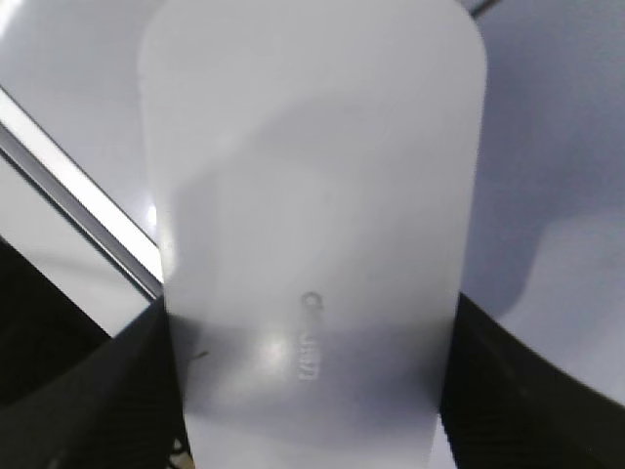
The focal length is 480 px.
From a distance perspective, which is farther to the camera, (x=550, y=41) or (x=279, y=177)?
(x=550, y=41)

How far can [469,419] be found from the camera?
0.095m

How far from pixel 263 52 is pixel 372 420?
0.080m

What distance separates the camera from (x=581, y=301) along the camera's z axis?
0.164 m

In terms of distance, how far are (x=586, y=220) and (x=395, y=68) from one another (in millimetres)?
106

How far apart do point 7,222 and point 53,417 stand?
0.566ft

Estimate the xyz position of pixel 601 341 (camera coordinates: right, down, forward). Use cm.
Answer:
(10.2, 4.5, 17.2)

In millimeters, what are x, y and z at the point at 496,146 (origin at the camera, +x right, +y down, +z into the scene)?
(59, -23, 155)

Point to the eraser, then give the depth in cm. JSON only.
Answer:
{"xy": [312, 195], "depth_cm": 8.8}

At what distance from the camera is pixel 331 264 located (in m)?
0.092

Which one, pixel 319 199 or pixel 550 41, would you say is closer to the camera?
pixel 319 199

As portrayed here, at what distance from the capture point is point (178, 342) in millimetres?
101

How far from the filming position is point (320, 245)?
9.1 cm

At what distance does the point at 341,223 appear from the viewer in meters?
0.089

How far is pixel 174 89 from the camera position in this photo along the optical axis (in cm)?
8.2

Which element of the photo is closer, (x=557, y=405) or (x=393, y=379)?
(x=557, y=405)

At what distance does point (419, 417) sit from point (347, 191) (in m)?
0.056

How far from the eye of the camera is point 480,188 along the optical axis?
6.27 inches
